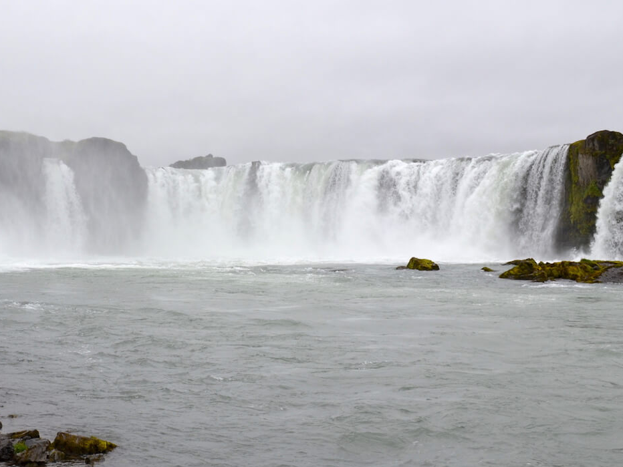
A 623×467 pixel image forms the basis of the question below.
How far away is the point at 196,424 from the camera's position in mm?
7119

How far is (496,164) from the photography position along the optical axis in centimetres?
4373

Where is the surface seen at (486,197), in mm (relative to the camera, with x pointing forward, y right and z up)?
(43555, 10389, 2162)

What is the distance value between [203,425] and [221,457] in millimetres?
1026

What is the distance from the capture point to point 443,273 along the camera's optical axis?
29.9m

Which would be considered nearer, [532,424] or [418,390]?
[532,424]

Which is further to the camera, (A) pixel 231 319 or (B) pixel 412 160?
(B) pixel 412 160

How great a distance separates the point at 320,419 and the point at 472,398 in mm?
2021

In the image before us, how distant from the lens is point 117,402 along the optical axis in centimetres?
788

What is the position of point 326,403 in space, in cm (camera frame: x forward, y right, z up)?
(810, 16, -195)

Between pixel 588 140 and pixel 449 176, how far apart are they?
9645 mm

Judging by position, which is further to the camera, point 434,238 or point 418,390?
point 434,238

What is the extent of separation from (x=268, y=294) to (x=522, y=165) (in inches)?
1031

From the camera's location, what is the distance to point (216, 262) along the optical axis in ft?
133

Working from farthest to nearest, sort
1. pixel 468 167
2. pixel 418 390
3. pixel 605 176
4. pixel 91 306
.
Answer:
1. pixel 468 167
2. pixel 605 176
3. pixel 91 306
4. pixel 418 390

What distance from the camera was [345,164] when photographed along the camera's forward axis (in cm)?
5061

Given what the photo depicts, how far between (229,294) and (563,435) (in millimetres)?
14215

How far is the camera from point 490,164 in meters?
44.2

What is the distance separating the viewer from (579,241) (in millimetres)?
39160

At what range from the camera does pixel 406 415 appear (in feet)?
24.9

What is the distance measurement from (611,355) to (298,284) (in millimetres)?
14227

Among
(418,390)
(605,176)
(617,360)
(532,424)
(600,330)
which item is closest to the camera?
(532,424)

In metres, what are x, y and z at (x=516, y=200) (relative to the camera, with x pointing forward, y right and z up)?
(42.48, 11.83, 1.94)
